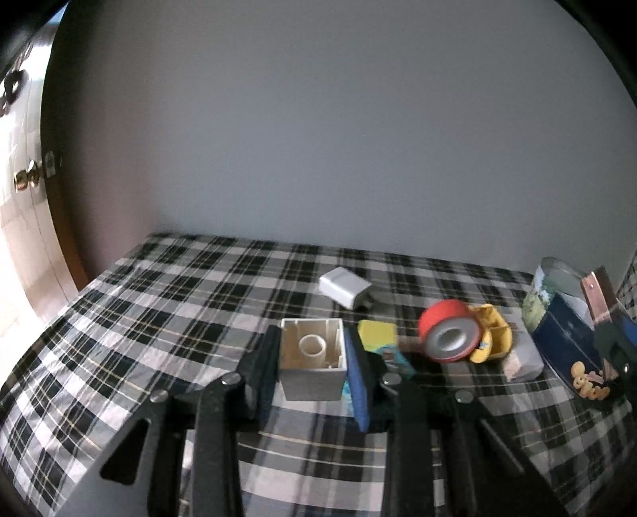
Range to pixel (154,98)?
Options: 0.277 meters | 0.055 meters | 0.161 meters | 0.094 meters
0.277 meters
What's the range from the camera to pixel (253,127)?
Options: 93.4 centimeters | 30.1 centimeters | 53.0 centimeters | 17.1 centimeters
30.1 centimeters
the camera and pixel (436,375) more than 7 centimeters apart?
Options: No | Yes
Yes
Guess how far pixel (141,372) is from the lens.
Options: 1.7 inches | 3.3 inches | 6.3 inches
6.3 inches
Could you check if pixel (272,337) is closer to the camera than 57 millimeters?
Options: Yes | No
No
